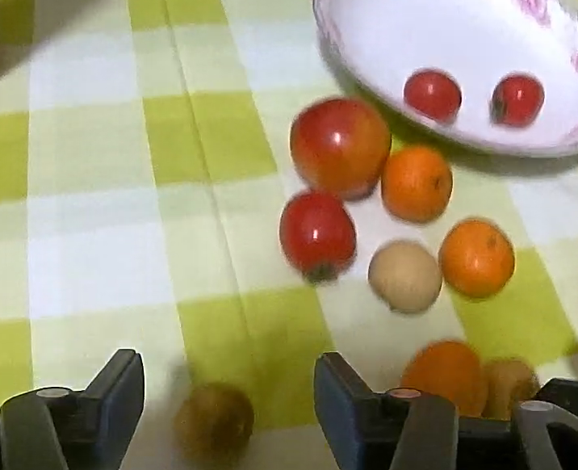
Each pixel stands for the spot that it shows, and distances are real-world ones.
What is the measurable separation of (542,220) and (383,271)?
0.104 meters

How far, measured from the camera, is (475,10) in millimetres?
360

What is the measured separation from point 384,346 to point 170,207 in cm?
10.6

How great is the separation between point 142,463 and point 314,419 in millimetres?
63

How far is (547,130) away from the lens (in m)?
0.305

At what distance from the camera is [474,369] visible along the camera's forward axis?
0.203 meters

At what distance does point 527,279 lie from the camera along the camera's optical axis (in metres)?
0.261

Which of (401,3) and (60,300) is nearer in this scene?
(60,300)

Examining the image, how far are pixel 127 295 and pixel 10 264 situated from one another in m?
0.050

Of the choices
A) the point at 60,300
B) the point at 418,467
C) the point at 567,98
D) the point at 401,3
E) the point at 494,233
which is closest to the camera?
the point at 418,467

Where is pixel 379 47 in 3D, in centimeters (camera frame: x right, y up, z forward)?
(5.1, 10.4, 32.4)

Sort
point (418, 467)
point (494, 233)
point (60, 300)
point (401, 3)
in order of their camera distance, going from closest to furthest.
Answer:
point (418, 467), point (60, 300), point (494, 233), point (401, 3)

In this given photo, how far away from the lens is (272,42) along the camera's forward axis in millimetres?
326

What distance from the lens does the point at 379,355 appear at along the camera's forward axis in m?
0.229

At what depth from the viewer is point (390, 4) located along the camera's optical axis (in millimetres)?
346

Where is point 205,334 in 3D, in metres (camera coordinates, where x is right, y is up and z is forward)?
(-0.031, -0.037, 0.221)

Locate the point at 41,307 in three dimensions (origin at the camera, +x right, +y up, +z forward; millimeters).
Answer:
(-93, -28, 214)

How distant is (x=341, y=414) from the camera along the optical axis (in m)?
0.114

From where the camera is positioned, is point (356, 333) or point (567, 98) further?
point (567, 98)

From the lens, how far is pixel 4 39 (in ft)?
0.974

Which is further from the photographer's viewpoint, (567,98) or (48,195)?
(567,98)

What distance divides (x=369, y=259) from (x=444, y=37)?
0.543 feet

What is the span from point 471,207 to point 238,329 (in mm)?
128
